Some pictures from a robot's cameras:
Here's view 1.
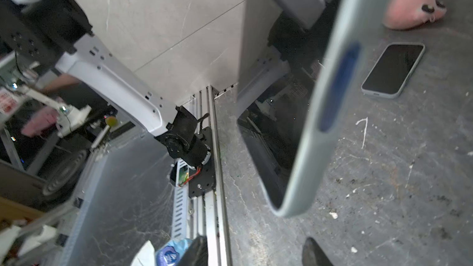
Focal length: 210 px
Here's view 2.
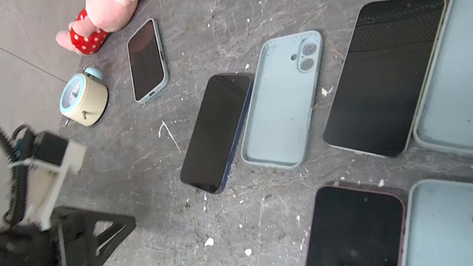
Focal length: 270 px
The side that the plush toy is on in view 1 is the right.
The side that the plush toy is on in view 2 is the left.
